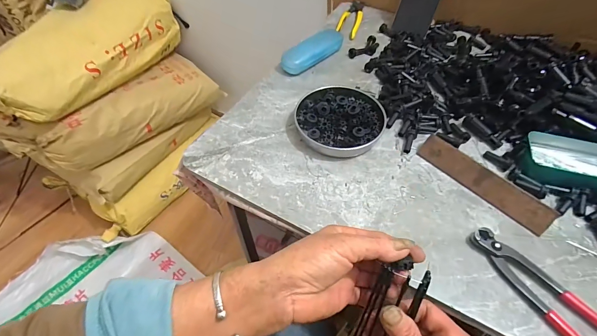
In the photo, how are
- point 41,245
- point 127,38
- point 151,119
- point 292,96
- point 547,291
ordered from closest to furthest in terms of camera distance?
point 547,291, point 292,96, point 127,38, point 151,119, point 41,245

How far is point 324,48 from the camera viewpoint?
61.4 centimetres

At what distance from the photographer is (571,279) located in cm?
35.4

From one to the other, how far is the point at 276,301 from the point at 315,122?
1.022ft

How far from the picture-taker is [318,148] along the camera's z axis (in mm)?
474

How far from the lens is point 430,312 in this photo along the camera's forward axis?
27.8 centimetres

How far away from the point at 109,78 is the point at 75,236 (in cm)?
77.0

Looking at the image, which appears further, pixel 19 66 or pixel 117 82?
pixel 117 82

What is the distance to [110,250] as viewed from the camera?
1.187 meters

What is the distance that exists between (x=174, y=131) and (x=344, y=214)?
971mm

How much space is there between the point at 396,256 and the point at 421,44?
0.555 m

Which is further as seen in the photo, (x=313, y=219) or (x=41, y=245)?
(x=41, y=245)

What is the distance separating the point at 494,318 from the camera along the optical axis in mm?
329

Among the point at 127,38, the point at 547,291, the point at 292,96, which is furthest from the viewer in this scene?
the point at 127,38

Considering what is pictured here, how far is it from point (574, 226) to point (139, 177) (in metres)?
1.208

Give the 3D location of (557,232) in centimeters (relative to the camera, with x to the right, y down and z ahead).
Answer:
(33.1, 8.3, 39.5)

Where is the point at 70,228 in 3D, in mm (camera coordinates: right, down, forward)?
(-980, 259, 1326)

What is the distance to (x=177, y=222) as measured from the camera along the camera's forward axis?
126.3 cm

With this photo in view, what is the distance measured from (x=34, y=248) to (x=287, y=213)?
1405 mm

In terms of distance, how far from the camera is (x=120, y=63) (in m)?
0.981

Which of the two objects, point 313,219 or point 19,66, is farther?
point 19,66

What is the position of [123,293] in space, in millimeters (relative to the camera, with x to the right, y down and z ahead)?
(-134, 96, 235)

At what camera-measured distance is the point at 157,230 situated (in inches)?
49.25
